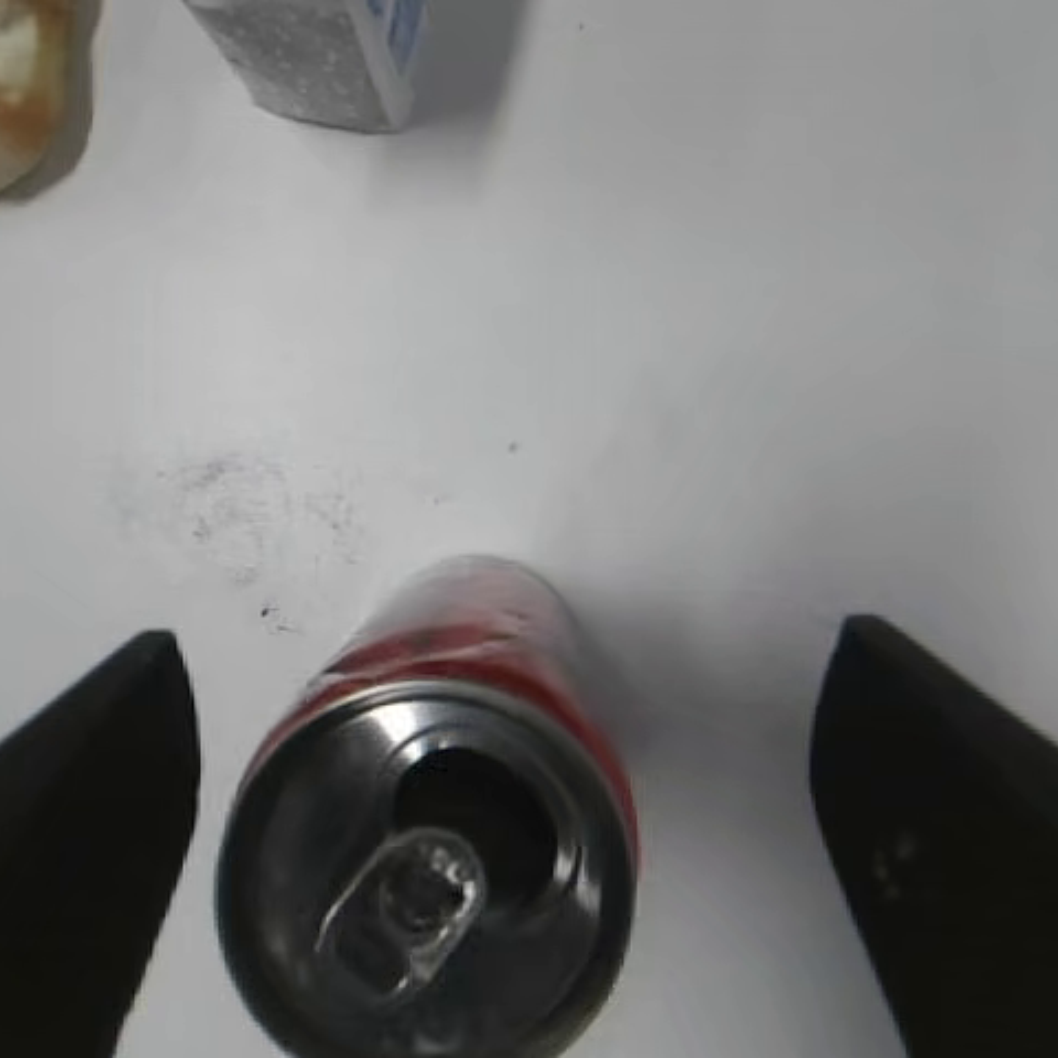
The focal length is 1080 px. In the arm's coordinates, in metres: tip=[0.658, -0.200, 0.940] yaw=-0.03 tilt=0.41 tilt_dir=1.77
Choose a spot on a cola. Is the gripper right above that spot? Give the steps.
Cola: pixel (426, 834)
Spot straight below the gripper: (522, 683)
Gap right in the image ~ -0.011 m
Gap up in the image ~ -0.018 m
Image right, in the arm's axes = (cos(yaw), sin(yaw)) = (cos(-0.03), sin(-0.03)) = (1.000, -0.030)
Image up, in the arm's axes = (-sin(yaw), cos(yaw)) = (0.030, 1.000)
Move = gap right * image right + gap up * image up = -0.011 * (1.000, -0.030) + (-0.018) * (0.030, 1.000) = (-0.012, -0.018) m
New position = tip + move = (0.658, -0.200) + (-0.012, -0.018) = (0.646, -0.218) m
Length of the move = sqrt((-0.012)**2 + (-0.018)**2) = 0.022 m
Lined up (within 0.02 m)? 0.022 >= 0.02, so no
